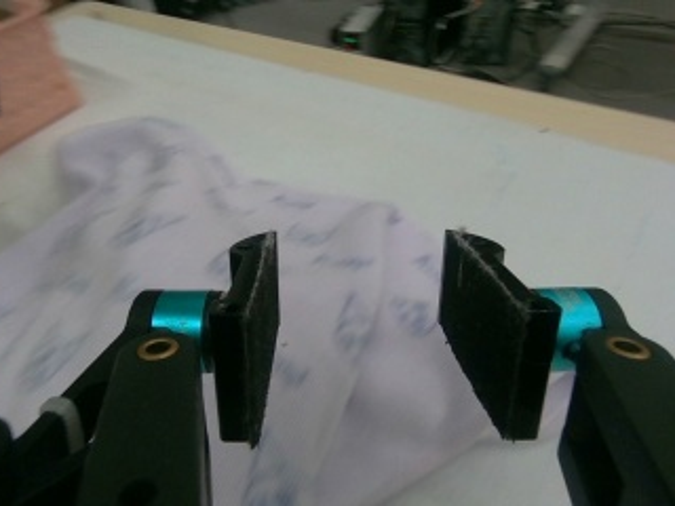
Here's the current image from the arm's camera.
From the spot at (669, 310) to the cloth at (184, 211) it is 26 cm.
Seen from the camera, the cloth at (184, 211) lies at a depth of 29 cm.
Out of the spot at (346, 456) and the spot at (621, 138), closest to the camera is the spot at (346, 456).
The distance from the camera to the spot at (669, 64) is 151 cm.
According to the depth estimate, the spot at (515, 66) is 159 cm from the camera.
